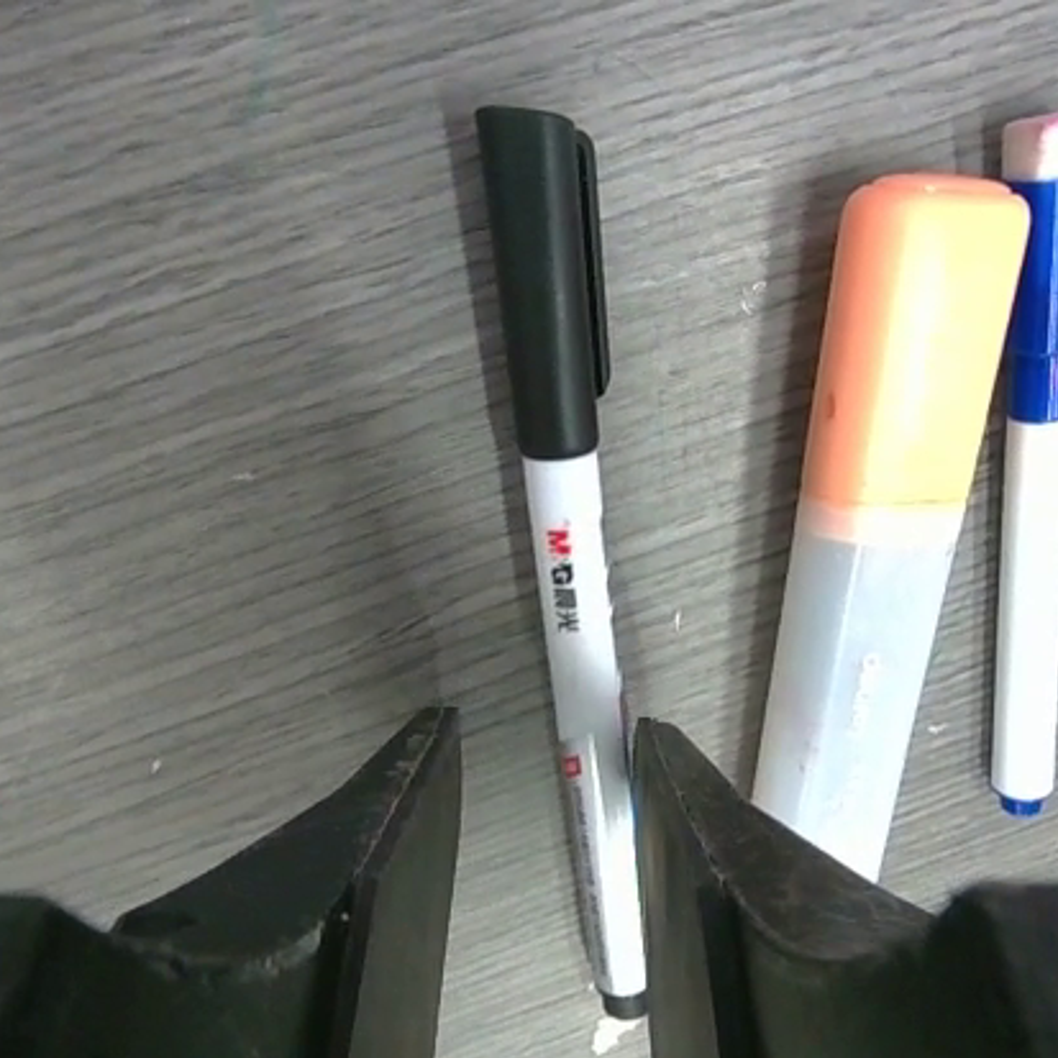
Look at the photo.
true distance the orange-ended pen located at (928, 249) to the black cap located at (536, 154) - 4.8 cm
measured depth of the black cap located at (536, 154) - 11.7 cm
